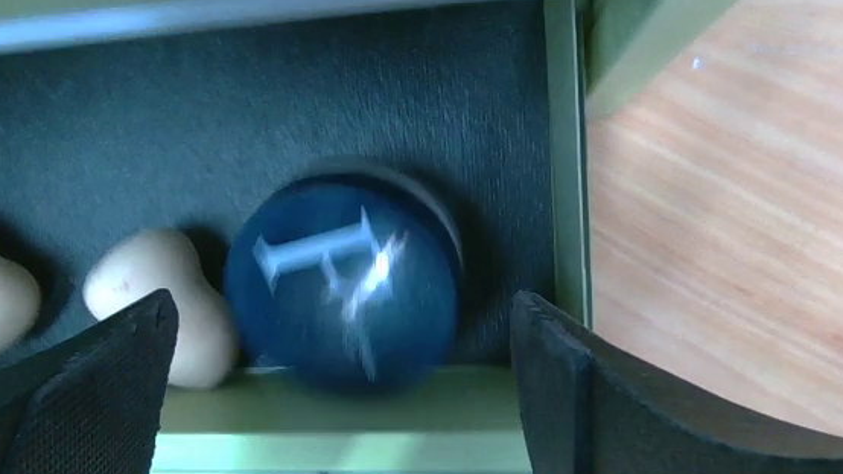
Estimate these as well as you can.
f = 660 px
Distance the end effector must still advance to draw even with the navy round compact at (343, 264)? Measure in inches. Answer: 1.1 in
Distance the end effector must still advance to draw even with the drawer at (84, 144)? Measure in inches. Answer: 3.8 in
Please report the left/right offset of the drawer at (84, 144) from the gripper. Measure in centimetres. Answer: left: 10.0 cm
